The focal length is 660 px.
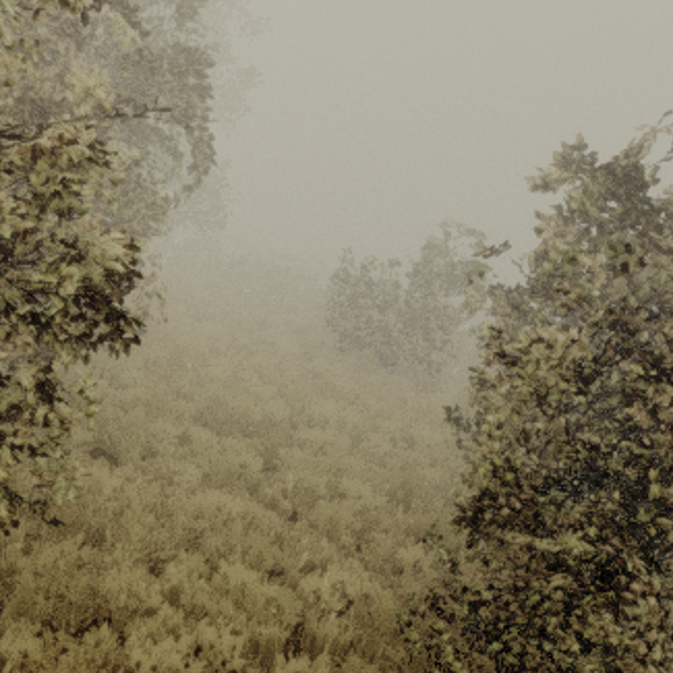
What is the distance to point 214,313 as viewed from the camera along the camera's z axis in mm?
19021

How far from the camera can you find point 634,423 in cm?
476

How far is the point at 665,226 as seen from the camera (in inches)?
259

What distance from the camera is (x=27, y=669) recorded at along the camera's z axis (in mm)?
4270

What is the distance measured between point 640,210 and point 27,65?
5.39m

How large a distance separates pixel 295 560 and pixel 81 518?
2.13m

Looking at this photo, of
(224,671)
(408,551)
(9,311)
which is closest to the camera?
(9,311)

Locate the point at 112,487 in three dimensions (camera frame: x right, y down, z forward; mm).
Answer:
(-2462, 1660, 6925)

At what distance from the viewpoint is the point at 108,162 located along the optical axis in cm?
396

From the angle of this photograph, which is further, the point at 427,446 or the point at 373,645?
the point at 427,446

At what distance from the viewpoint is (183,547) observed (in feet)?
21.5

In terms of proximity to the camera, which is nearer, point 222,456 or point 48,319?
point 48,319

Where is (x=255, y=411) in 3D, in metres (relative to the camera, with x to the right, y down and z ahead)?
(-1.33, 1.20, 10.44)

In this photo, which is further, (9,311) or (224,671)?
(224,671)

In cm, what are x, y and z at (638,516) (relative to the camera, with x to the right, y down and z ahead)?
(181, 111, 434)

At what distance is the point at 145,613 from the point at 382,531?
4.15 meters

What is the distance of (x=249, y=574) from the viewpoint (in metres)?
5.78

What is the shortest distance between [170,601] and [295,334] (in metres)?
15.4

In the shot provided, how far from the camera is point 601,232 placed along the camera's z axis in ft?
22.8

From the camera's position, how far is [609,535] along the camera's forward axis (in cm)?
506

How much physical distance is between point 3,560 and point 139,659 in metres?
1.66

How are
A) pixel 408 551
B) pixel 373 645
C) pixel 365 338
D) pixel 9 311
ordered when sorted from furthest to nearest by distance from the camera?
pixel 365 338 > pixel 408 551 > pixel 373 645 > pixel 9 311

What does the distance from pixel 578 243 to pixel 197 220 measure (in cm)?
2258
